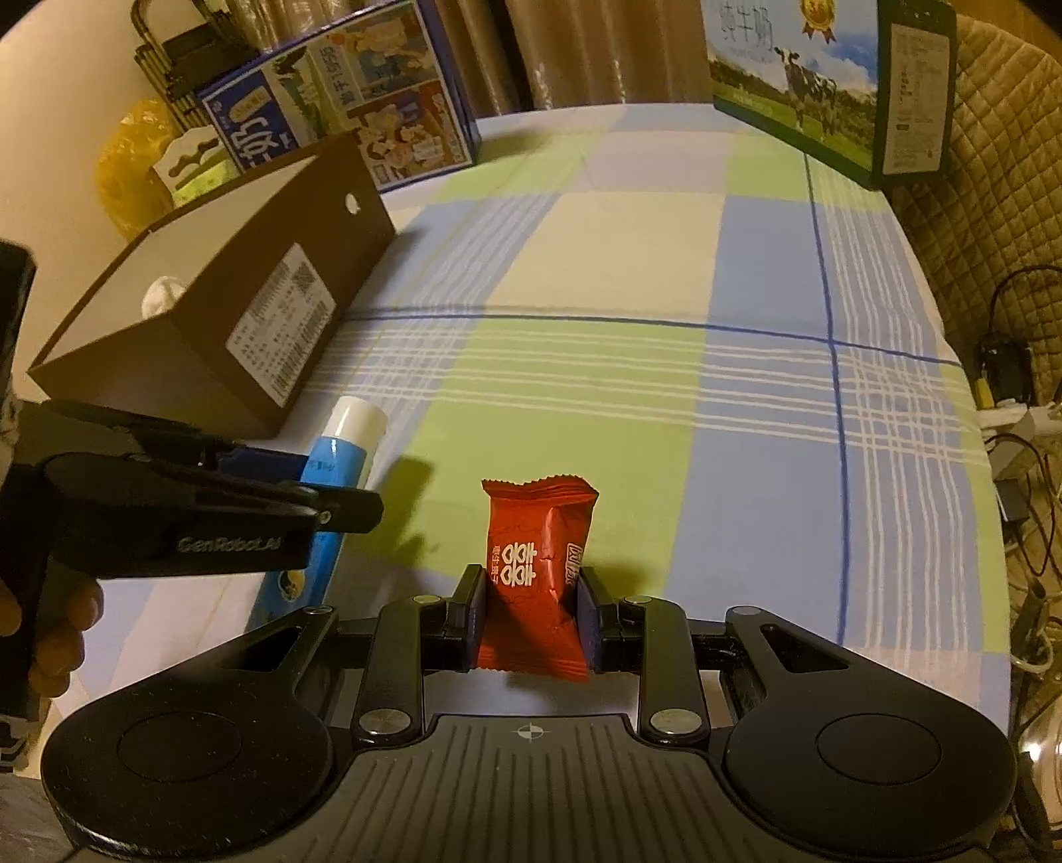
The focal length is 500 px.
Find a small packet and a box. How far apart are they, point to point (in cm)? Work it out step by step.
Small packet: pixel (539, 522), depth ≈ 13.9 cm
Box: pixel (864, 106), depth ≈ 26.7 cm
Offset across the image ≈ 42.3 cm
Depth offset = 26.7 - 13.9 = 12.8 cm
Straight-line distance = √(offset across the image² + depth offset²) = √(42.3² + 12.8²) = 44.2 cm
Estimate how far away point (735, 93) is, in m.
0.428
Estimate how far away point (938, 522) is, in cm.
17.0
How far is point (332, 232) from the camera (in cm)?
34.1
